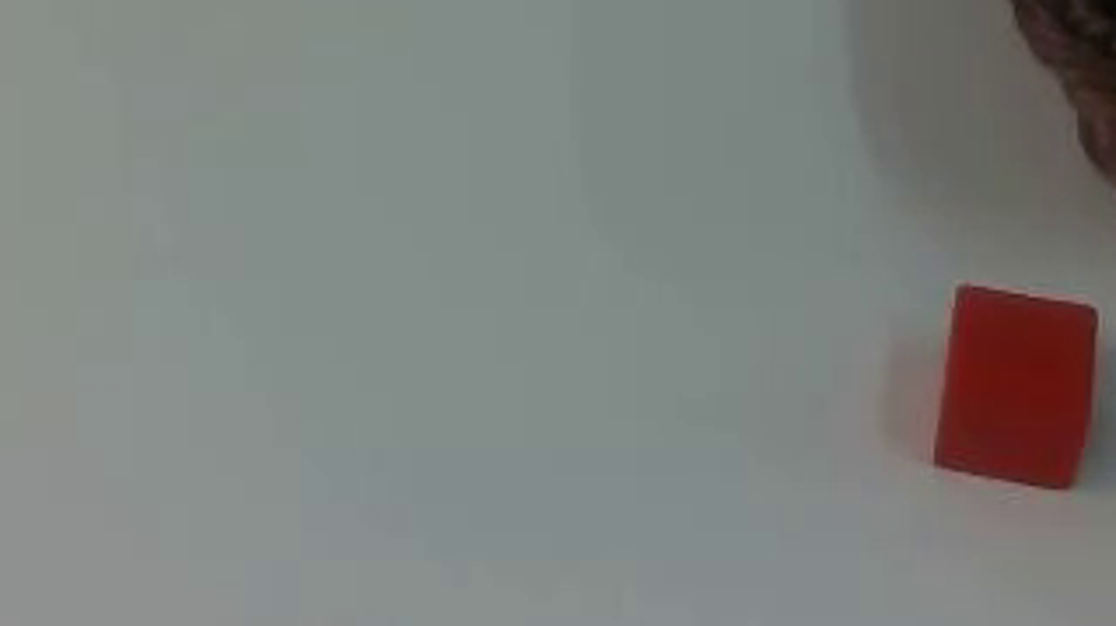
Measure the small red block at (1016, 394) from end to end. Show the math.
Real span ≈ 3.8 cm
Edge pixels: (1003, 476), (1033, 297)
Apparent span = √((1033 - 1003)² + (476 - 297)²) = 181 px
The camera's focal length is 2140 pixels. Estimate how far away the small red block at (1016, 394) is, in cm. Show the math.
Distance = focal length · real span / apparent span = 2140 · 3.8 / 181 = 44.9 cm
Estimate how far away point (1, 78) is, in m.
0.546
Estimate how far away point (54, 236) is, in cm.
51.3
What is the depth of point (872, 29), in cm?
54.2
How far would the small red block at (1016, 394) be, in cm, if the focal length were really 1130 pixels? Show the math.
Distance = focal length · real span / apparent span = 1130 · 3.8 / 181 = 23.7 cm
